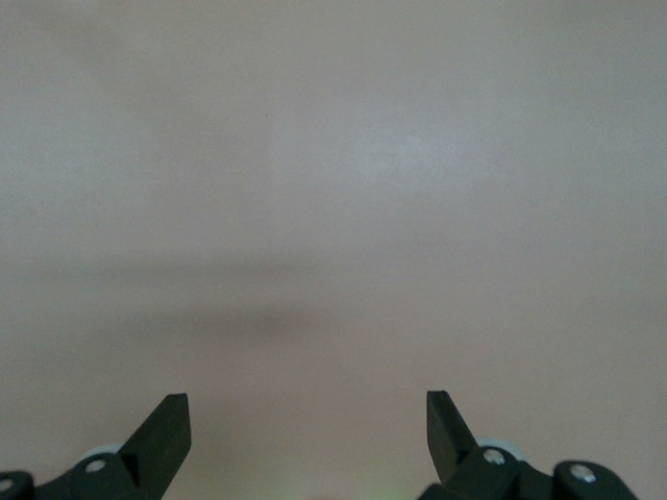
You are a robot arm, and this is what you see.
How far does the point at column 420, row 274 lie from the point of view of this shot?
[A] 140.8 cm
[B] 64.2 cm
[B] 64.2 cm
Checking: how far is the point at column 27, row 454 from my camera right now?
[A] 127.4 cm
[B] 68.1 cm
[B] 68.1 cm
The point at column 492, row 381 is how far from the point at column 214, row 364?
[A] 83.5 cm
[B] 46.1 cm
[B] 46.1 cm
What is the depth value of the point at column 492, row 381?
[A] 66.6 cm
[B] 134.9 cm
[A] 66.6 cm
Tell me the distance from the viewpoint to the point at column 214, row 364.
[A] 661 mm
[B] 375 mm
[A] 661 mm
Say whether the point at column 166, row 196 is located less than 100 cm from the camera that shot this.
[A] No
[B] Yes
[B] Yes
